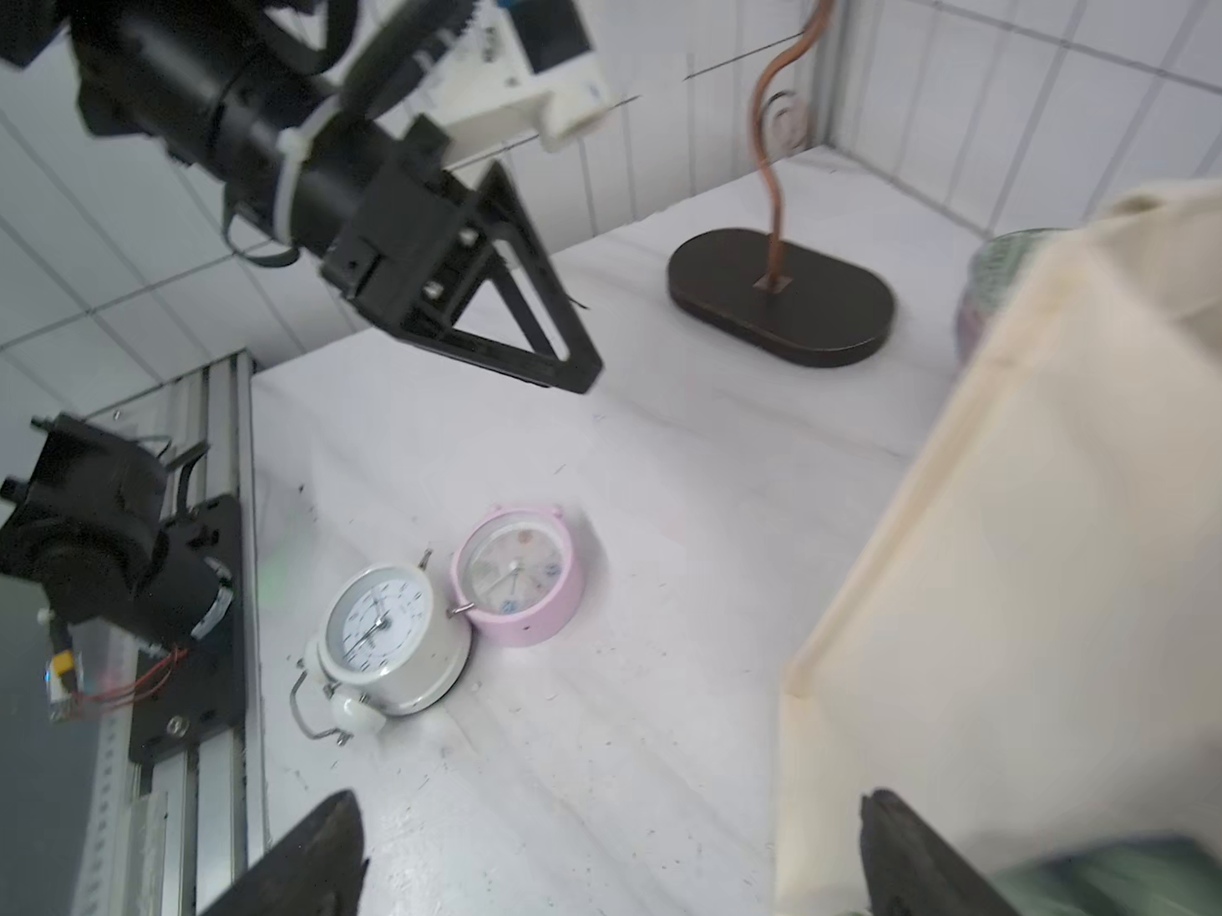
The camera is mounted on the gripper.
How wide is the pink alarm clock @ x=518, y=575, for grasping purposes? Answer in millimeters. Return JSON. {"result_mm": 87}
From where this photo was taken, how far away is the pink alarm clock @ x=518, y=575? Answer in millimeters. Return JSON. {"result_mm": 376}
